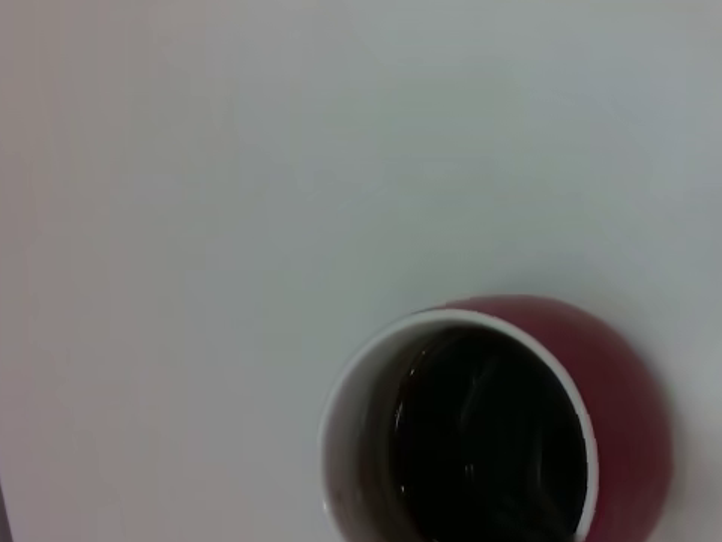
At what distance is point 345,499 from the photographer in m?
0.26

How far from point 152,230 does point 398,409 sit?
6.30 inches

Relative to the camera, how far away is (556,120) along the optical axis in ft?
1.04

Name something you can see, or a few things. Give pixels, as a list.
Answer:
- blue spoon (562, 536)

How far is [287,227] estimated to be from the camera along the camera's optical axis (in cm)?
36.8

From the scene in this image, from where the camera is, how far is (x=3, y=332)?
1.446 feet

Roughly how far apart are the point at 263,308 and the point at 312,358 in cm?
3.1

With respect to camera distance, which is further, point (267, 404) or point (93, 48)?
point (93, 48)

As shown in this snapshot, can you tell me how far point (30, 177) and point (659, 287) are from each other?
0.966ft

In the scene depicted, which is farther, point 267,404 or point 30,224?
point 30,224

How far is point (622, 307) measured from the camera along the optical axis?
0.30m

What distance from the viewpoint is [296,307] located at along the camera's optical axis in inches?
14.28

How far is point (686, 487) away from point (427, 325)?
0.11m

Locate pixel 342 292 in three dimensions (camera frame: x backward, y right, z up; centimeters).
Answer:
(-35.3, -0.7, -0.8)

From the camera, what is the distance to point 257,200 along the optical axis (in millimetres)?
376

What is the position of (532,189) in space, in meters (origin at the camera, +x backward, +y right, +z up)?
(-0.320, 0.060, 0.029)

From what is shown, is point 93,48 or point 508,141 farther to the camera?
point 93,48

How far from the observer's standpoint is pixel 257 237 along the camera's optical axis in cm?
37.4
